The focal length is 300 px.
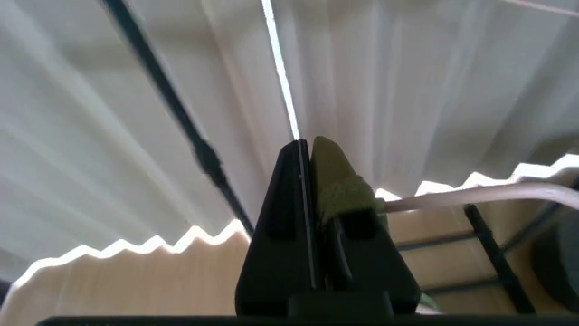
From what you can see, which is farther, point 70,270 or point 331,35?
point 70,270

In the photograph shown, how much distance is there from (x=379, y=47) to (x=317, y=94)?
0.565 ft

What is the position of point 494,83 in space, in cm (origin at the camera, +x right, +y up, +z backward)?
(53.0, 19.1, -74.2)

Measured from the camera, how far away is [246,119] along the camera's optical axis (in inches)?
31.60

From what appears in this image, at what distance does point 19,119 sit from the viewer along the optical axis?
2.251ft

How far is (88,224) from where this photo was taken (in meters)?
1.11

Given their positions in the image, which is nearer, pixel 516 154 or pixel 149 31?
pixel 149 31

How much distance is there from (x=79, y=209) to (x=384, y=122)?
1.03m

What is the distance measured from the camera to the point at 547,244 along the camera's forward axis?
2.911 ft

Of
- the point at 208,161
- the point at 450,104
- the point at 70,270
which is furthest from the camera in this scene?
the point at 70,270

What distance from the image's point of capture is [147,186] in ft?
3.22

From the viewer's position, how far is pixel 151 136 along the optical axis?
2.461ft

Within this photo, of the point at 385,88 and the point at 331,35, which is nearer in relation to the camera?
the point at 331,35

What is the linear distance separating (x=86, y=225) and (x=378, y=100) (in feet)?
3.70

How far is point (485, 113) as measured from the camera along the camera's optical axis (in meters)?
0.82

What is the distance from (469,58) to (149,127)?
775mm

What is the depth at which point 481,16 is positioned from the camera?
0.60 meters

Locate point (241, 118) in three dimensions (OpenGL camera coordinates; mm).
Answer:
(-115, 111, -790)

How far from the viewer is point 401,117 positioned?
79.7cm

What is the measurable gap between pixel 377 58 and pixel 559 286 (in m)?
0.85

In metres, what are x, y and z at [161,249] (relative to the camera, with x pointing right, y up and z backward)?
(-0.522, -0.382, -1.261)

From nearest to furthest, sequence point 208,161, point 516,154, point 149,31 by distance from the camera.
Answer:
point 208,161 → point 149,31 → point 516,154

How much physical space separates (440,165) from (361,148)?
0.36 metres
